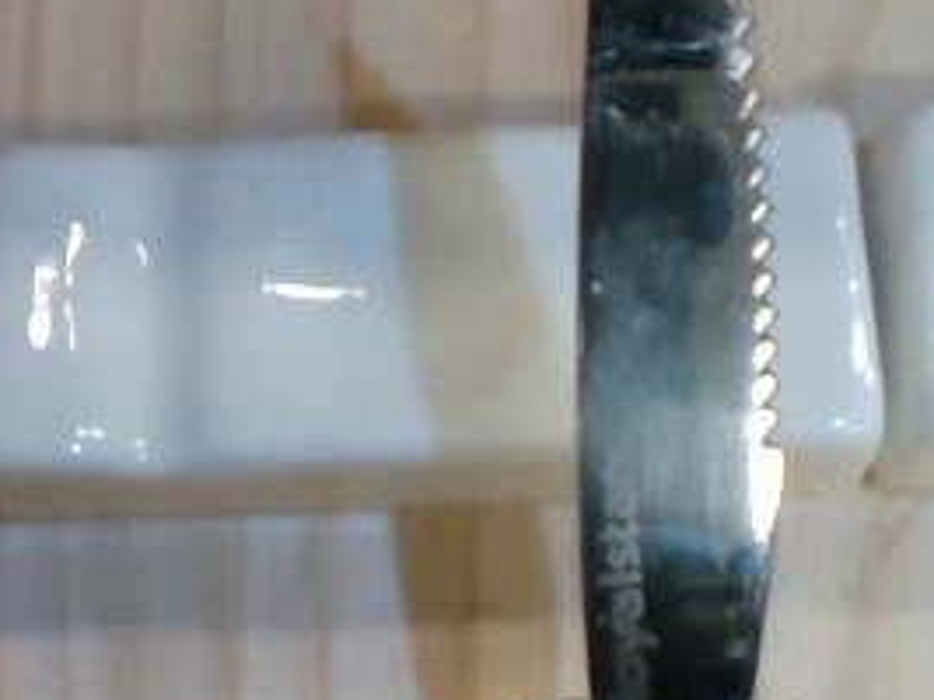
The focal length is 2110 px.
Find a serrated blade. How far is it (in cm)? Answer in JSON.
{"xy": [676, 355], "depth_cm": 17.1}
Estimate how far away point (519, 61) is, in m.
0.266
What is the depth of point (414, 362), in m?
0.243
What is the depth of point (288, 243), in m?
0.248
